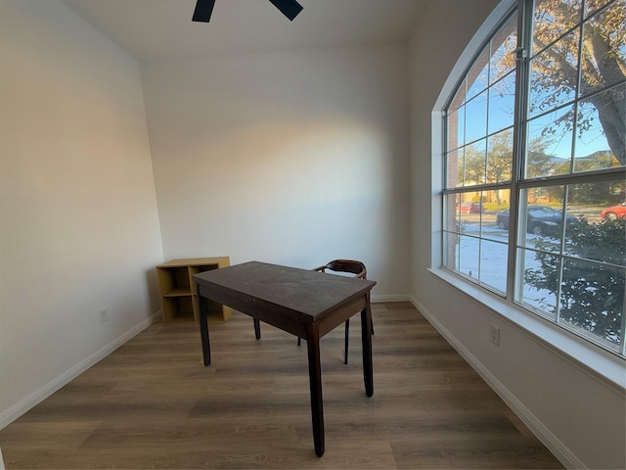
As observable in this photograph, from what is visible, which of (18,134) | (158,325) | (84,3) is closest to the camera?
(18,134)

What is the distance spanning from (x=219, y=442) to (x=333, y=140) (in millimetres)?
2795

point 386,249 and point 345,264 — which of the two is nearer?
point 345,264

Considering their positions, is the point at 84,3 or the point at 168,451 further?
the point at 84,3

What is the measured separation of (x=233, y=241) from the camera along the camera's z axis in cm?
299

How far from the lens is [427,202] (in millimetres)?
2441

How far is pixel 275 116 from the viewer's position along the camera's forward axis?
2797 millimetres

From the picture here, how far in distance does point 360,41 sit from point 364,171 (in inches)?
54.1

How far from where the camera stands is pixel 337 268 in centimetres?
241

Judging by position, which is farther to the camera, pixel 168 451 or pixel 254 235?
pixel 254 235

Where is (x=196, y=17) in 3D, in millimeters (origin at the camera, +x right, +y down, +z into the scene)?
(-782, -1456, 1600)

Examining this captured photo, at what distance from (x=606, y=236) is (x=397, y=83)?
7.93 feet

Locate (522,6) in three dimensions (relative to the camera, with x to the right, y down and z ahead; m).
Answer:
(1.19, -1.30, 1.36)

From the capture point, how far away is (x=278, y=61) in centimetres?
273

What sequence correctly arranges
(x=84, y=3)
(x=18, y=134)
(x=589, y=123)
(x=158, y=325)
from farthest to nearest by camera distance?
(x=158, y=325), (x=84, y=3), (x=18, y=134), (x=589, y=123)

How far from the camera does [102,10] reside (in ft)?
6.71

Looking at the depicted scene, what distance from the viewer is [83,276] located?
203 cm

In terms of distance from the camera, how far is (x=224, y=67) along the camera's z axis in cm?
276

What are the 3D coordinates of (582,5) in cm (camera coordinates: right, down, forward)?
(126, -107, 112)

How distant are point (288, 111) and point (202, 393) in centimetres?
282

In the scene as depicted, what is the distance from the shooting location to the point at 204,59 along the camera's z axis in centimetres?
276

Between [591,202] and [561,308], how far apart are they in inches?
22.0

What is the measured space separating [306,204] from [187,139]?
63.7 inches
